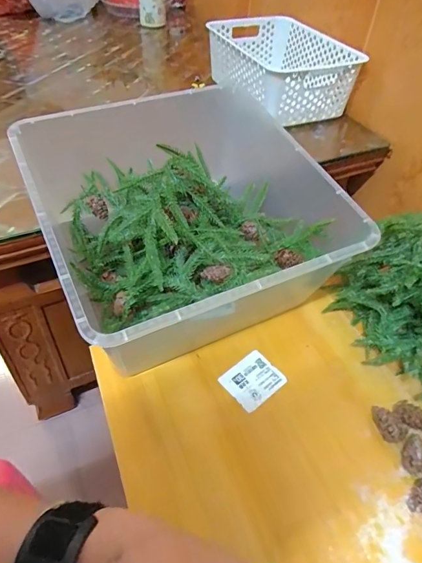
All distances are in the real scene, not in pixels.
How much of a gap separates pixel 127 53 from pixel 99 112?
82.3 centimetres

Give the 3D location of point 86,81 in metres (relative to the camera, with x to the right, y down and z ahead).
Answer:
(-0.309, -0.496, 0.974)

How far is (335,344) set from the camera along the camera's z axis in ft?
1.579

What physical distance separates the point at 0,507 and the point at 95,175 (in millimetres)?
389

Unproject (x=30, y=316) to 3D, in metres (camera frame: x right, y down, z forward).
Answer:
(-0.306, 0.058, 0.682)

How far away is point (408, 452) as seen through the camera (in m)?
0.385

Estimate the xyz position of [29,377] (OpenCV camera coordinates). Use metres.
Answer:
(-0.350, 0.183, 0.785)

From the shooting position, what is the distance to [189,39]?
52.60 inches

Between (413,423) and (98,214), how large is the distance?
1.352 ft

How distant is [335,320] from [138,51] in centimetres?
103.6

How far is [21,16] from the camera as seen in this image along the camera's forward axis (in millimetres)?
1348

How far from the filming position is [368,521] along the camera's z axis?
35.7 centimetres

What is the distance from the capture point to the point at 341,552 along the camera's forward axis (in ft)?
1.124

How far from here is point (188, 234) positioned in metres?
0.406

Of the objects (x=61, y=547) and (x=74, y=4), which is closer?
(x=61, y=547)

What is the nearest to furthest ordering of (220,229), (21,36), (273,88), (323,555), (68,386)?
(323,555)
(220,229)
(273,88)
(68,386)
(21,36)

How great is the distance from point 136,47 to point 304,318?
40.78 inches

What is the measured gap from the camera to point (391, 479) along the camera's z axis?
1.248ft

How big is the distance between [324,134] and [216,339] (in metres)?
0.521

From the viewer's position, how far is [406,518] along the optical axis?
36.0cm

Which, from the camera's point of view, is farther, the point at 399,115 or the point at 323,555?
the point at 399,115

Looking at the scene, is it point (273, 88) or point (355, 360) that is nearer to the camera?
point (355, 360)

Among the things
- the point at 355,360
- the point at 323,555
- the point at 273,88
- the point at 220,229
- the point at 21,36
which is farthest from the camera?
the point at 21,36
